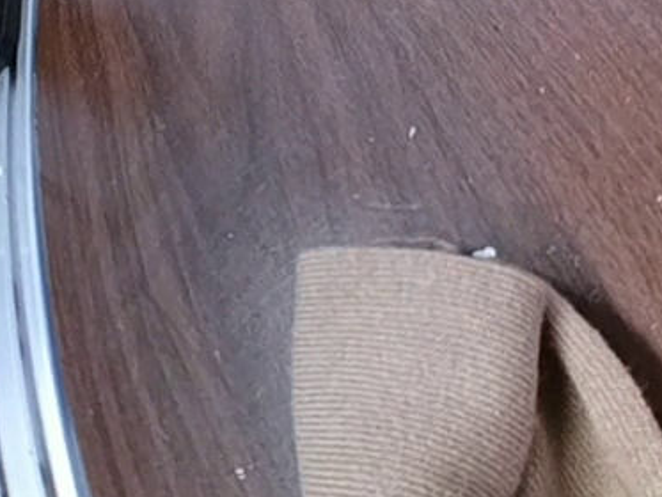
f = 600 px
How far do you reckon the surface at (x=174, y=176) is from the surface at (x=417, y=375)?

10 cm

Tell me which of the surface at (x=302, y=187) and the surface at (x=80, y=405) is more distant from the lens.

the surface at (x=80, y=405)

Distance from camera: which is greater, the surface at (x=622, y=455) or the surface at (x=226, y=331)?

the surface at (x=226, y=331)

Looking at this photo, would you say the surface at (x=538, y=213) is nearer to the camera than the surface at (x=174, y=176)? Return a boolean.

true

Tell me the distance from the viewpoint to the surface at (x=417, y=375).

8 cm

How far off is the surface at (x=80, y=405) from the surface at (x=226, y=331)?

6 cm

